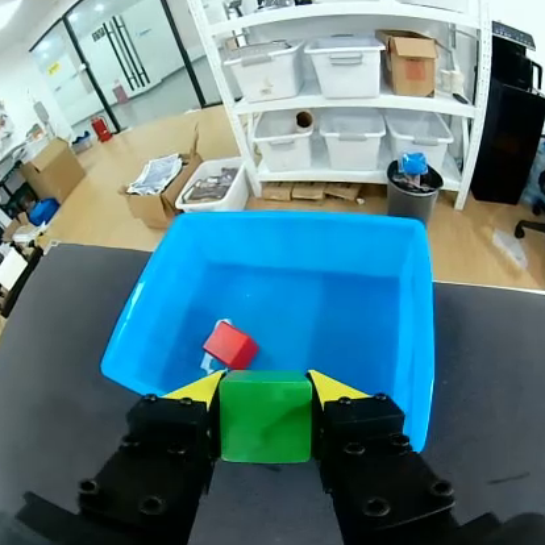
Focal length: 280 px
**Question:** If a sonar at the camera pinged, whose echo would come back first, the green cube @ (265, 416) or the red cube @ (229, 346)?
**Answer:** The green cube.

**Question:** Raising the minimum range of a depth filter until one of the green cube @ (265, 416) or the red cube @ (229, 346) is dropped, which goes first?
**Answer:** The green cube.

